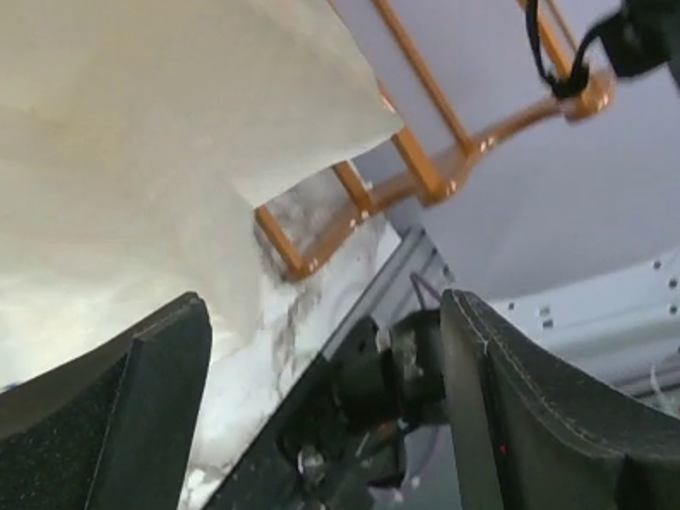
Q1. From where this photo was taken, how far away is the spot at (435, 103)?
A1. 65.7 cm

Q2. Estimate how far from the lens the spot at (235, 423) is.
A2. 51.4 cm

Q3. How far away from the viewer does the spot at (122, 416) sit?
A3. 9.2 cm

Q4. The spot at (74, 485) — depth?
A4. 7.8 cm

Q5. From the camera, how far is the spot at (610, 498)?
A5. 5.3 cm

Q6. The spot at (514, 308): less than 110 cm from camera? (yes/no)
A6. yes

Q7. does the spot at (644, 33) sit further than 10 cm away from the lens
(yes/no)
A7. yes

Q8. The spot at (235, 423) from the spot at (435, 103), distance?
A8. 35.6 cm

